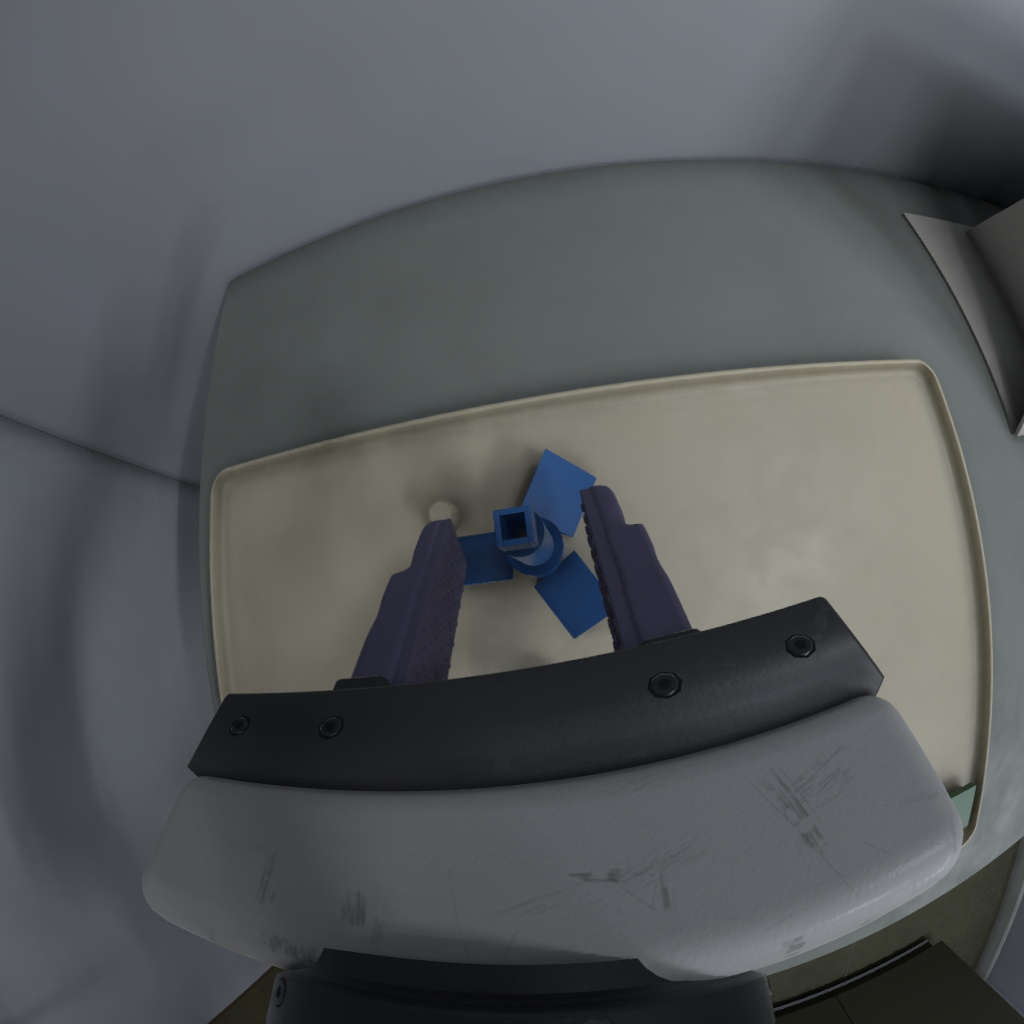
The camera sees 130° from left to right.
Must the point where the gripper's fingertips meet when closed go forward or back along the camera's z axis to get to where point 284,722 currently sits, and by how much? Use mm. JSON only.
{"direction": "back", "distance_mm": 89}

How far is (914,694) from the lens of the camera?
0.154 meters

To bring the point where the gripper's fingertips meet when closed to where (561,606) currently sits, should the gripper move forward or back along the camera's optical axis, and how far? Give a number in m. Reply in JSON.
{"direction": "forward", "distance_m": 0.040}

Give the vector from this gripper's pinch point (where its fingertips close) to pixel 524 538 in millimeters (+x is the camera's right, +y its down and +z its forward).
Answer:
(1, 2, -23)

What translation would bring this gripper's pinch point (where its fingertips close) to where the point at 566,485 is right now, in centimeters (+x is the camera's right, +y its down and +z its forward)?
(2.1, -1.7, 4.5)

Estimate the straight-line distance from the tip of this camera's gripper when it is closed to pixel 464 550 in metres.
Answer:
0.056

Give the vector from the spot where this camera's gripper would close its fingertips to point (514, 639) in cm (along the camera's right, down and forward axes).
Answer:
(-0.2, 5.1, 4.4)

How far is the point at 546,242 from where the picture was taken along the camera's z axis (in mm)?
239

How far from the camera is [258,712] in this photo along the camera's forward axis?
0.067 metres

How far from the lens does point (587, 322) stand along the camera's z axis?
224 mm

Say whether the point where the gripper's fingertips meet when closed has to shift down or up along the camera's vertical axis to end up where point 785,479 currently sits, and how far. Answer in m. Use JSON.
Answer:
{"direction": "up", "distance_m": 0.021}

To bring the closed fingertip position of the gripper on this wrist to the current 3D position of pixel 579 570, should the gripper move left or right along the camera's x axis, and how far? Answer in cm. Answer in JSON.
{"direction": "right", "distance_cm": 2.5}

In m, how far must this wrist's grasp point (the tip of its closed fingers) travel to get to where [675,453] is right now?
0.093

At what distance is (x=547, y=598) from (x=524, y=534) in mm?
41

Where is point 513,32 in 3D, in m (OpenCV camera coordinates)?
(0.001, -0.261, 0.145)

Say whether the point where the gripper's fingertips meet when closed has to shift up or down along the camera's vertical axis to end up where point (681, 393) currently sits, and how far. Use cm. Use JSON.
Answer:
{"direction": "up", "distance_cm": 6.3}

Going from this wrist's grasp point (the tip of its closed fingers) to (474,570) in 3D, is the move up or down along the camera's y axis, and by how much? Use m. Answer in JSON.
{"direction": "down", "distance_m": 0.019}

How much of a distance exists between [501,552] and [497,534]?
0.067 meters

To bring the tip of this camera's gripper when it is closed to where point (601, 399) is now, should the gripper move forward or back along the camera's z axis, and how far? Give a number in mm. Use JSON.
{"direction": "forward", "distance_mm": 56}

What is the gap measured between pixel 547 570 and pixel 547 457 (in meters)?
0.049
